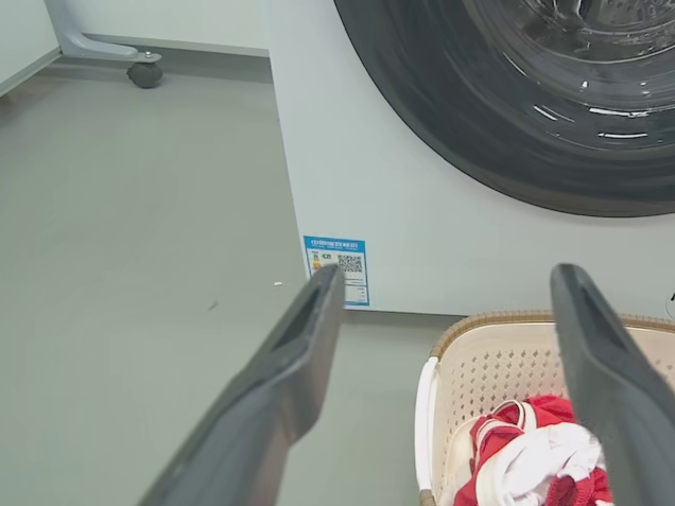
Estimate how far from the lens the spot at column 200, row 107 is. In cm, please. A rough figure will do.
It's 117 centimetres away.

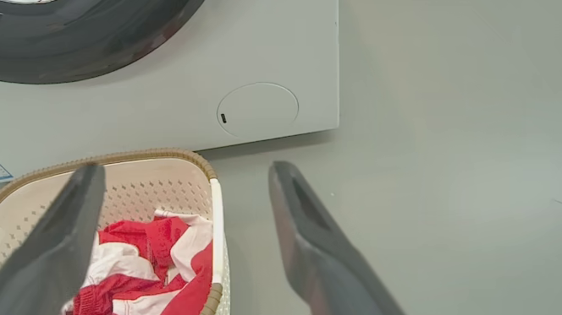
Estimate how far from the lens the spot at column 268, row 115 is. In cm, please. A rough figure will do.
It's 58 centimetres away.

